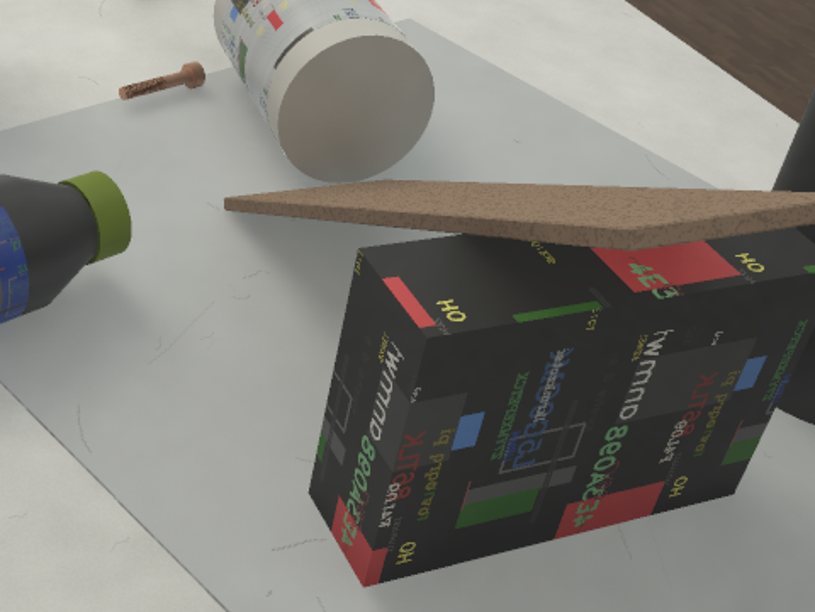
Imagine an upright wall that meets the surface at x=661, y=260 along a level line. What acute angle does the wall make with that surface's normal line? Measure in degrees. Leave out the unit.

0

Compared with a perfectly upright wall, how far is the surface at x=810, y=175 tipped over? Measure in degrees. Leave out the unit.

0

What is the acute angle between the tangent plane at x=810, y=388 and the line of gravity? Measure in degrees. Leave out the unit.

0

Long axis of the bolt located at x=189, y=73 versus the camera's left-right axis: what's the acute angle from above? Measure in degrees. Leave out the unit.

46

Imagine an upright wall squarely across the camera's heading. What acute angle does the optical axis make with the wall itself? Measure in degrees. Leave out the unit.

55

